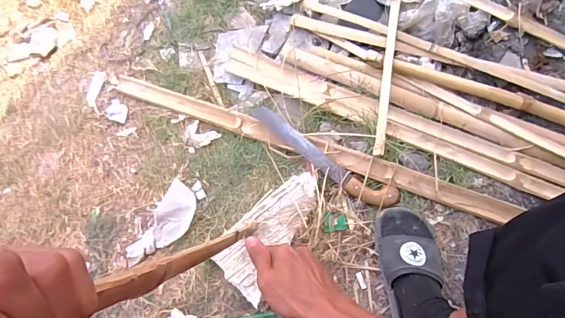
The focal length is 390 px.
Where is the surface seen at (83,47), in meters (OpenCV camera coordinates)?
(-0.451, -0.255, 0.959)

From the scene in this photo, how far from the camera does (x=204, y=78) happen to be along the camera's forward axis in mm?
876

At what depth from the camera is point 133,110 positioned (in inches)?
34.65

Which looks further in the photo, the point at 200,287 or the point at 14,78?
the point at 14,78

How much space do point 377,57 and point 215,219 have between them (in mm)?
451

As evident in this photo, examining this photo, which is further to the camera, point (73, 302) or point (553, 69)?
point (553, 69)

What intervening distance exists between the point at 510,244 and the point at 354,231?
1.021 feet

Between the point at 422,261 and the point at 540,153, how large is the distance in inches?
12.17

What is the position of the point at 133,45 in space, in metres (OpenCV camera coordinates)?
(-0.332, -0.256, 0.933)

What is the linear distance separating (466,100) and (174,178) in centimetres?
59.5

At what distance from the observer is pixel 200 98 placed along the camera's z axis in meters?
0.859

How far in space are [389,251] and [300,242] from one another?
15.2cm

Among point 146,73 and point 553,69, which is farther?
point 146,73

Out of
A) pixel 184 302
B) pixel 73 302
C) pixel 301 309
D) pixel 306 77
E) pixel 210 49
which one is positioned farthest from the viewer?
pixel 210 49

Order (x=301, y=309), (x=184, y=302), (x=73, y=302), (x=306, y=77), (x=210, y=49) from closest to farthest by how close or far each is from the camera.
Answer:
1. (x=73, y=302)
2. (x=301, y=309)
3. (x=184, y=302)
4. (x=306, y=77)
5. (x=210, y=49)

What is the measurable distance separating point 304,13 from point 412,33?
24.5 cm

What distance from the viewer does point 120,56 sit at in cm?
93.0

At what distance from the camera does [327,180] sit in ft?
2.393

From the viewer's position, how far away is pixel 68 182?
84.7 cm

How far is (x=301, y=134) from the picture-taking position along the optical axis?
2.503 ft

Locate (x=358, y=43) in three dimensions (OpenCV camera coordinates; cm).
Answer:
(16.8, -25.1, 84.2)

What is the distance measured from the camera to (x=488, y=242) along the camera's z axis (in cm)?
47.2

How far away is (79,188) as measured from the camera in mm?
838
